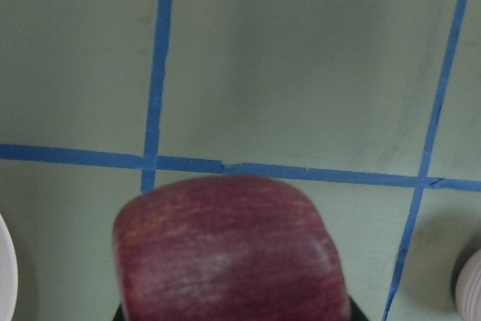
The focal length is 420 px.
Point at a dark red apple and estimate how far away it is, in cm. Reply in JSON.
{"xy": [235, 299], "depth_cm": 11.6}
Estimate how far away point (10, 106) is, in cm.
26.2
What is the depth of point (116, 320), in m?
0.130
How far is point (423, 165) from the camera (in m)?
0.369
